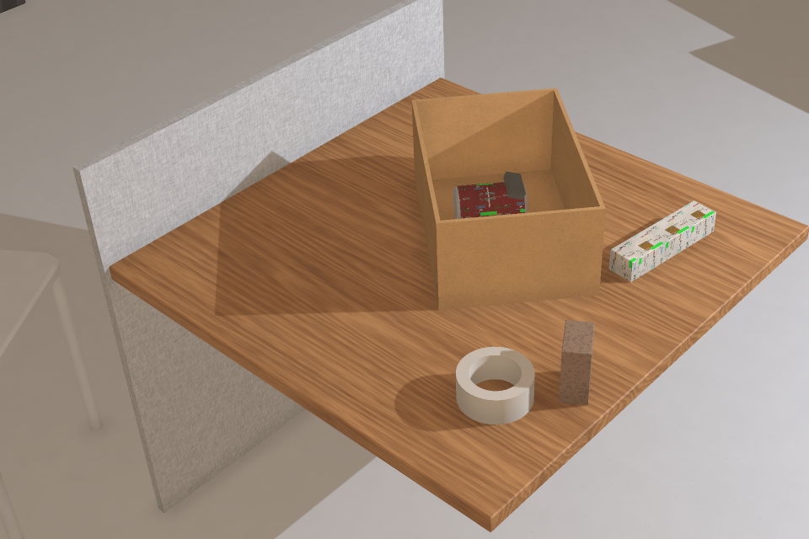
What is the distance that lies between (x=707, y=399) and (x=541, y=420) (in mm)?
1019

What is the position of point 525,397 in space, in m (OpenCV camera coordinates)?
(0.171, 0.182, 1.681)

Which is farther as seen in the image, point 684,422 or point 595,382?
point 684,422

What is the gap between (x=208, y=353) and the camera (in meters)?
2.307

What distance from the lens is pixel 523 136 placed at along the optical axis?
2.152 m

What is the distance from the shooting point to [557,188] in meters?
2.152

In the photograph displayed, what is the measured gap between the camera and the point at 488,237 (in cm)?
181.8

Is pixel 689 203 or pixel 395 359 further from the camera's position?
pixel 689 203

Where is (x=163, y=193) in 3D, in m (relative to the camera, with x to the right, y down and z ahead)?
(-0.418, -0.132, 2.052)

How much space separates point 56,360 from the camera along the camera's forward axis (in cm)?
278.9

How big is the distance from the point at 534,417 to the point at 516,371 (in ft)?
0.244

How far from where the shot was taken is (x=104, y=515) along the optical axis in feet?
7.884

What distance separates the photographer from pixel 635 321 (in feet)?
6.087

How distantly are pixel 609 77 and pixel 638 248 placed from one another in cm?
192.4

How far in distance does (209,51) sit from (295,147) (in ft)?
6.162

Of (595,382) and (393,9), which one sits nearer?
(595,382)

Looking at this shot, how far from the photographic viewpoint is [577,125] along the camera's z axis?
353.2cm
